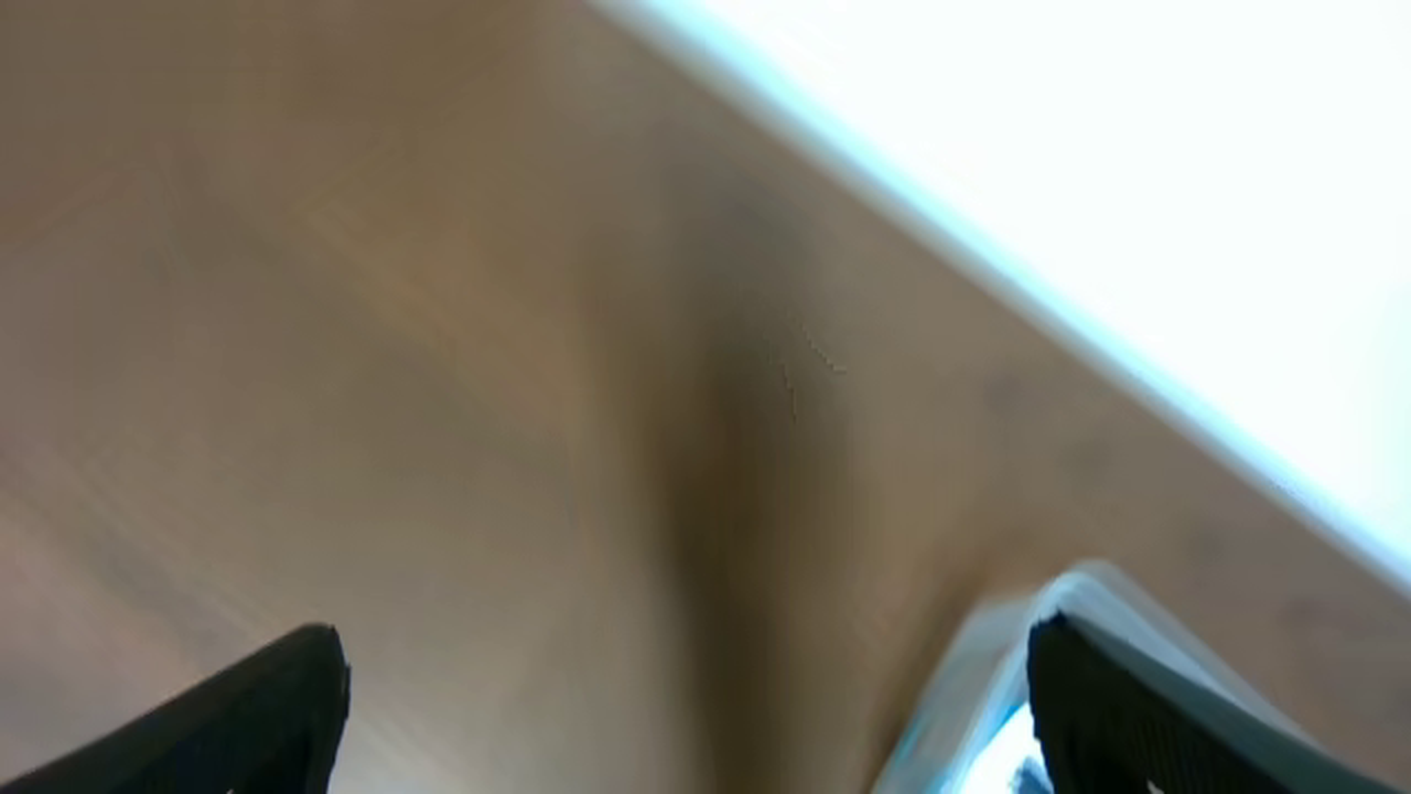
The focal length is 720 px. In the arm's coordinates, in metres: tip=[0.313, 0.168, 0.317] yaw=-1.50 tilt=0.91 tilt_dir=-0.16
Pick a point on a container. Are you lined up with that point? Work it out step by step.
Container: pixel (1004, 664)
Going straight down, the gripper lands at: (532, 697)
Error right in the image ≈ 0.238 m
Error up in the image ≈ 0.018 m
Image right, in the arm's axes = (cos(yaw), sin(yaw)) = (cos(-1.50), sin(-1.50)) = (0.071, -0.997)
Image up, in the arm's axes = (-sin(yaw), cos(yaw)) = (0.997, 0.071)
Move = error right × image right + error up × image up = 0.238 × (0.071, -0.997) + 0.018 × (0.997, 0.071) = (0.035, -0.236) m
Goal = tip + move = (0.313, 0.168) + (0.035, -0.236) = (0.348, -0.068) m
Length of the move = √(0.035² + (-0.236)²) = 0.239 m
Lined up (within 0.02 m)? 0.239 ≥ 0.02, so no
